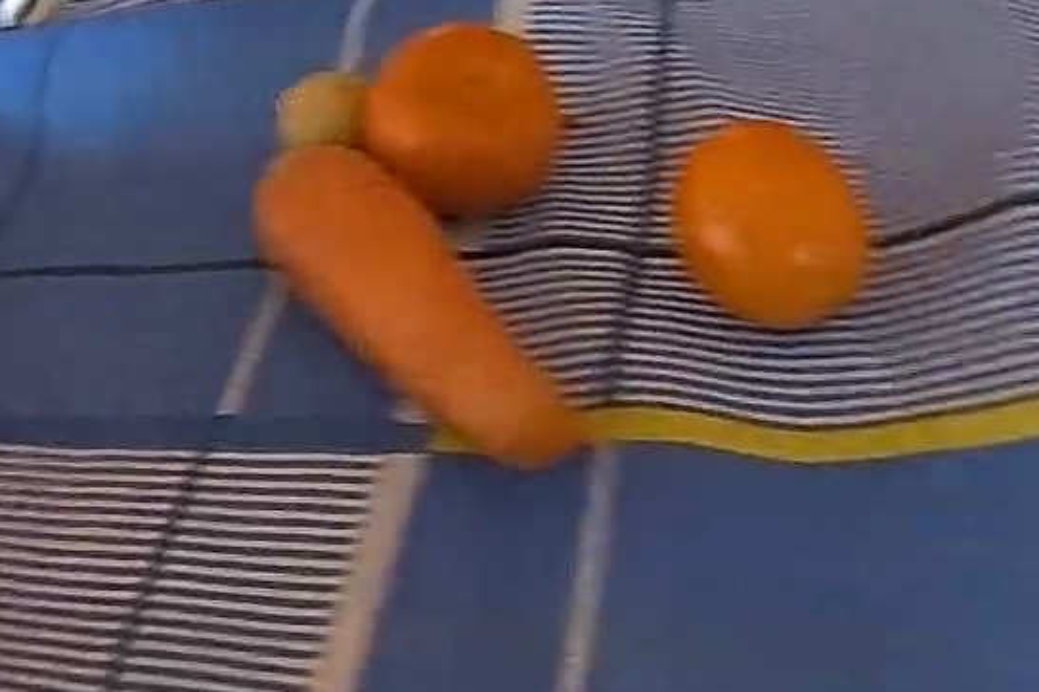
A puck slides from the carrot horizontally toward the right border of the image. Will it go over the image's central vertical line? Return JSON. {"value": "yes"}
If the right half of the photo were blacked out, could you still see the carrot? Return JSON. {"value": "yes"}
